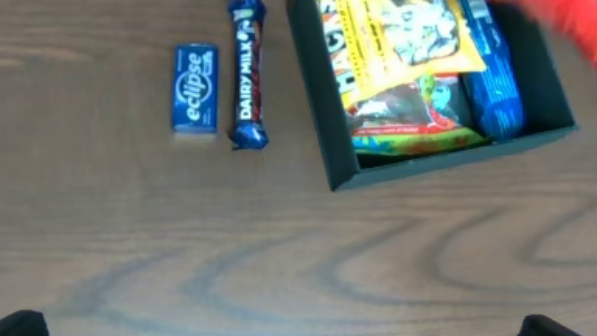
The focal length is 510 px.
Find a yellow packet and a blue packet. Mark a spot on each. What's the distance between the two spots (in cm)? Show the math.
Yellow packet: at (395, 38), depth ≈ 44.3 cm
Blue packet: at (493, 91), depth ≈ 45.6 cm
Offset in the image plane ≈ 10.2 cm
Depth offset = 45.6 - 44.3 = 1.3 cm
Straight-line distance = √(offset in the image plane² + depth offset²) = √(10.2² + 1.3²) = 10.3 cm
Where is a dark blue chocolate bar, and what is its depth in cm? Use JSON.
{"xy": [247, 8], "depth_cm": 46.6}
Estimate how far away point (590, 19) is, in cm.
26.3
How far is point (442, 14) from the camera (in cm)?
44.4
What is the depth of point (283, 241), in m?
0.448
